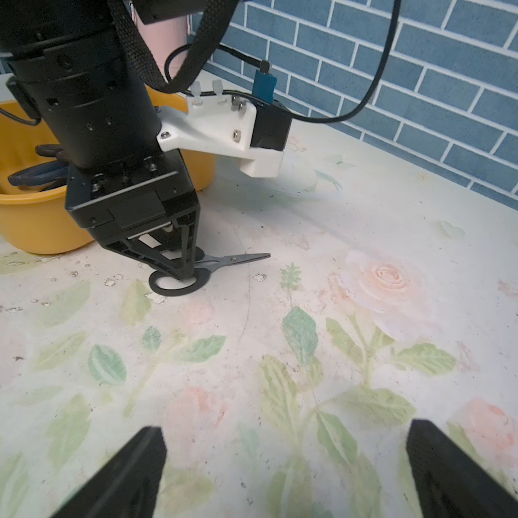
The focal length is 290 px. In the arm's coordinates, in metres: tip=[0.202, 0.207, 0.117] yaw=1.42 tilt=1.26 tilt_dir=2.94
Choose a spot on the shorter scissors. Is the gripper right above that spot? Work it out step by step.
Shorter scissors: at (209, 263)
Spot straight below the gripper: (252, 502)
Gap right in the picture ~ -0.055 m
Gap up in the picture ~ 0.175 m
Picture right, in the arm's axes = (cos(yaw), sin(yaw)) = (cos(1.42), sin(1.42)) = (0.150, 0.989)
Picture up, in the arm's axes = (-sin(yaw), cos(yaw)) = (-0.989, 0.150)
Move = gap right * picture right + gap up * picture up = -0.055 * (0.150, 0.989) + 0.175 * (-0.989, 0.150) = (-0.181, -0.028) m
New position = tip + move = (0.202, 0.207) + (-0.181, -0.028) = (0.021, 0.179) m
Length of the move = sqrt((-0.181)**2 + (-0.028)**2) = 0.183 m
Lined up (within 0.02 m)? 0.183 >= 0.02, so no
